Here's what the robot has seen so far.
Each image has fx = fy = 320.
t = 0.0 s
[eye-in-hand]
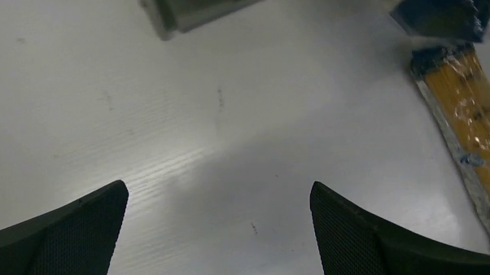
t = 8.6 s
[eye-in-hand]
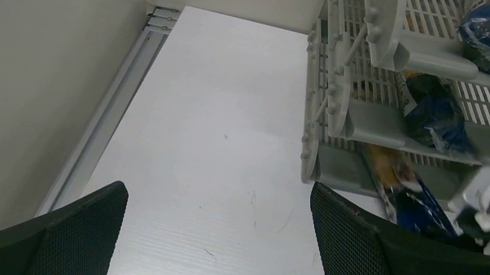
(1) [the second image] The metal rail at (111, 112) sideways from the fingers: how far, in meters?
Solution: left: 0.178
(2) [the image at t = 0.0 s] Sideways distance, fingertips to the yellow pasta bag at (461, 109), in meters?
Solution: right: 0.227
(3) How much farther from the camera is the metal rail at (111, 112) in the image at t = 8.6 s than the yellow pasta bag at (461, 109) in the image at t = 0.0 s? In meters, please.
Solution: 0.192
